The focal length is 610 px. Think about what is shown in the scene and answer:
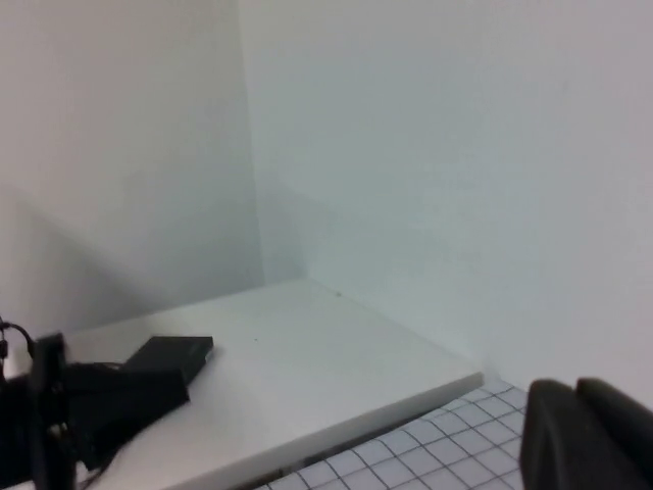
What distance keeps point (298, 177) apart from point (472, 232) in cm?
48.4

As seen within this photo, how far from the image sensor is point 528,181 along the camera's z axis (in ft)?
2.258

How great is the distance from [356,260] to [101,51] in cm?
61.2

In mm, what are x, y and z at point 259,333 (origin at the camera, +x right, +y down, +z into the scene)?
(-99, 137, 1044)

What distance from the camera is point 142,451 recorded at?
741 mm

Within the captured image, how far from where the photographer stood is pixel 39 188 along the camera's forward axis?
3.830 ft

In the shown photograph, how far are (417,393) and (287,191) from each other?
0.570 meters

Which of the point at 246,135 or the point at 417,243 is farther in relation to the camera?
the point at 246,135

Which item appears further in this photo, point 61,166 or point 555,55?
point 61,166

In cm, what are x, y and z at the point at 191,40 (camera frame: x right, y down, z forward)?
(-25.2, -42.3, 123.4)

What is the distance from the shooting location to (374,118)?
3.043ft

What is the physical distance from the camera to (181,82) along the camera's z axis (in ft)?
4.089

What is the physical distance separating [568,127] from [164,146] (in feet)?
2.816

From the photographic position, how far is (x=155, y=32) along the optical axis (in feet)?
3.912

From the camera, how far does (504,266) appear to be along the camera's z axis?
746 millimetres

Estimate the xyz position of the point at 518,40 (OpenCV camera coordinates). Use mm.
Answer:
(213, -226, 661)

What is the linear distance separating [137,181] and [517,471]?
0.916 m

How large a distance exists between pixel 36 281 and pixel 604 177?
1.038m

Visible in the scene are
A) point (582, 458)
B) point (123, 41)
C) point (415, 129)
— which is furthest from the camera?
point (123, 41)

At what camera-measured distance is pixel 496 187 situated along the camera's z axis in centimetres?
73.1

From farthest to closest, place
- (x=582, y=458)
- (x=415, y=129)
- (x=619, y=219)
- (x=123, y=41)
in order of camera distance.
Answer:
(x=123, y=41) > (x=415, y=129) > (x=619, y=219) > (x=582, y=458)

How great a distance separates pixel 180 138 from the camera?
50.36 inches

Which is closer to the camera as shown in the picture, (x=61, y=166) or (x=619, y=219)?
(x=619, y=219)
